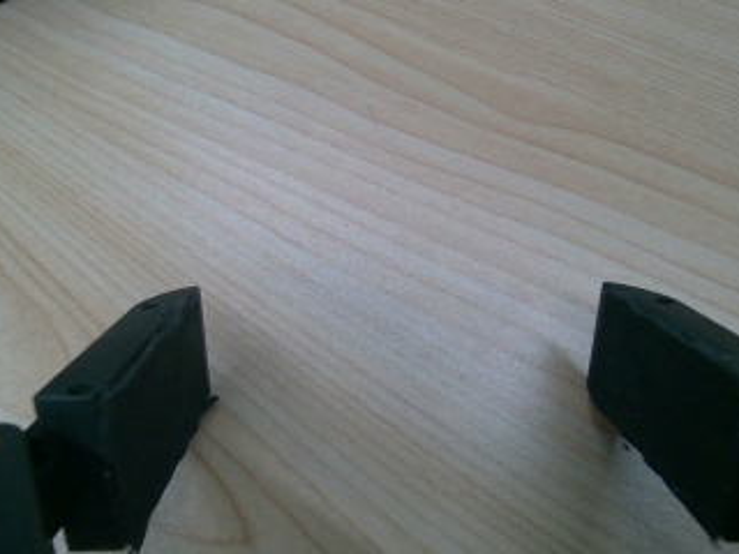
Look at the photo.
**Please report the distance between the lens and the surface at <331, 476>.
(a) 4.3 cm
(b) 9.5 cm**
(b) 9.5 cm

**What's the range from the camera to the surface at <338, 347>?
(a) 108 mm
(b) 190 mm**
(a) 108 mm

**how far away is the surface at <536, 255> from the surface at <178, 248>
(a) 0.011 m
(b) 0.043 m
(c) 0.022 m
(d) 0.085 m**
(d) 0.085 m

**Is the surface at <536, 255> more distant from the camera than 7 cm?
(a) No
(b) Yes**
(b) Yes

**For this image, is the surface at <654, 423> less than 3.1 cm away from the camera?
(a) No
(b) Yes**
(a) No

